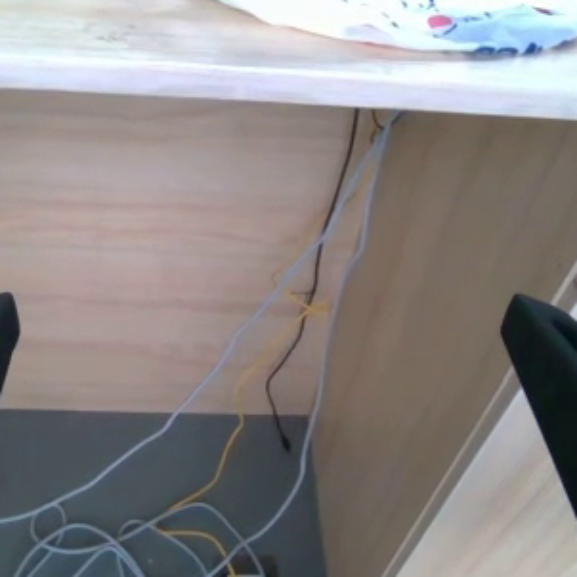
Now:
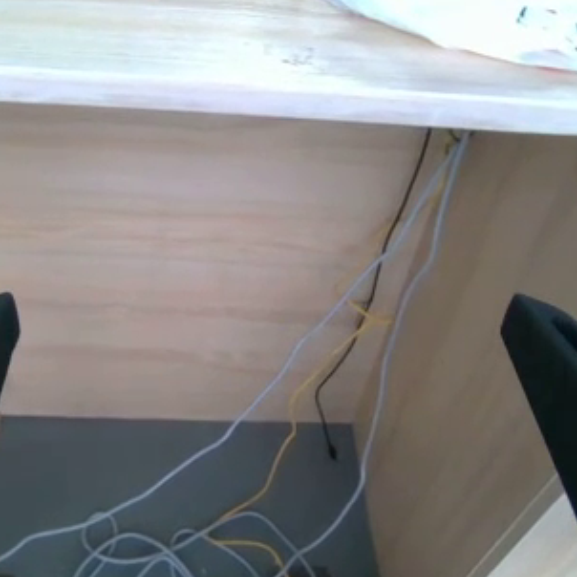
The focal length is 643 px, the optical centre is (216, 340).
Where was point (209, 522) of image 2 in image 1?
[158, 513]
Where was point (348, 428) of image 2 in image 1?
[303, 421]
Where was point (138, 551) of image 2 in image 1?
[85, 541]
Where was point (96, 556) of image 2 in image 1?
[43, 547]
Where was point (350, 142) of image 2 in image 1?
[280, 131]
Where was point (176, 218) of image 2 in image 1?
[113, 209]
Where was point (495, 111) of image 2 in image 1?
[301, 84]
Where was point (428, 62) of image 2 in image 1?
[247, 38]
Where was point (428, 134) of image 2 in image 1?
[355, 122]
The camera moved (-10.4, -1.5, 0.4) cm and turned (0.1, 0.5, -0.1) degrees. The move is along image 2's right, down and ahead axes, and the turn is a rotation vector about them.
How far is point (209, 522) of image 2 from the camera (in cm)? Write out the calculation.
Match in image 1: (158, 513)
Lens distortion: small
Without the rotation = (158, 513) rotated by (-0.1, -0.5, 0.1) degrees = (152, 514)
Parallax in x = 152 - 209 = -57 px
Pixels from centre = 152 - 216 = -64 px
Depth = (focal length * move right - pixels from centre * move ahead) / parallax = (643 * (-10.4) - (-64) * 0.4) / (-57) = (-6687.2 - (-25.6)) / (-57) = -6661.6 / (-57) = 116.9 cm
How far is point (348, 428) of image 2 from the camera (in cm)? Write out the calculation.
Match in image 1: (303, 421)
Lens distortion: small
Without the rotation = (303, 421) rotated by (-0.1, -0.5, 0.1) degrees = (297, 422)
Parallax in x = 297 - 348 = -51 px
Pixels from centre = 297 - 216 = 81 px
Depth = (focal length * move right - pixels from centre * move ahead) / parallax = (643 * (-10.4) - 81 * 0.4) / (-51) = (-6687.2 - 32.4) / (-51) = -6719.6 / (-51) = 131.8 cm
